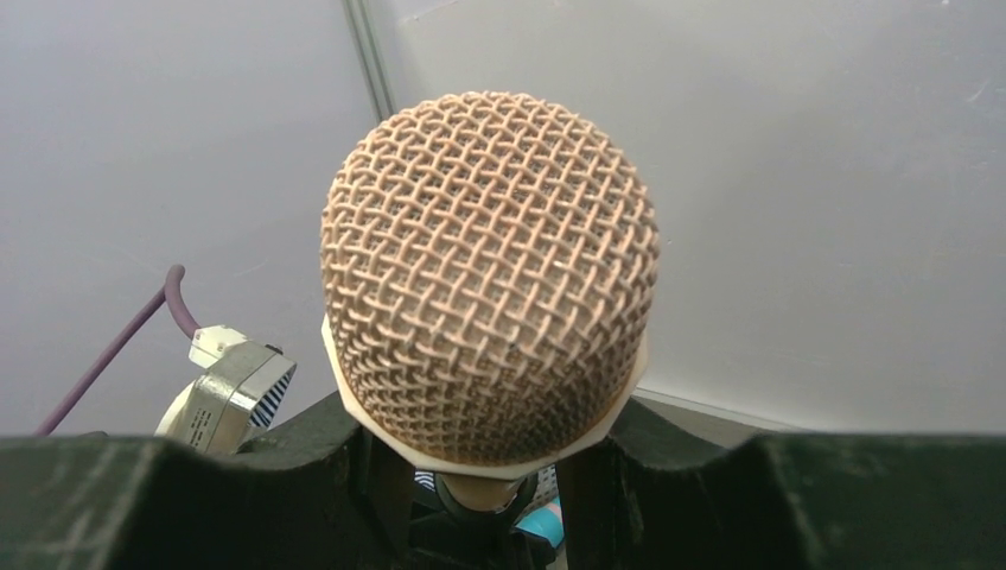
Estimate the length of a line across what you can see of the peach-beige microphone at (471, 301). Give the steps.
Physical span ≈ 5.1 cm
Opposite edges: (325, 301), (650, 301)
Apparent span = 650 − 325 = 325 px
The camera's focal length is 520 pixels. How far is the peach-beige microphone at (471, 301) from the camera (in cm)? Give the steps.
Distance = focal length × physical span / apparent span = 520 × 5.1 / 325 = 8.2 cm
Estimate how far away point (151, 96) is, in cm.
64.2
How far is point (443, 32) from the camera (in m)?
0.758
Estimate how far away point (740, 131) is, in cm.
55.2
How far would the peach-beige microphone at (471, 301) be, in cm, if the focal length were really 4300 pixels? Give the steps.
Distance = focal length × physical span / apparent span = 4300 × 5.1 / 325 = 67.5 cm
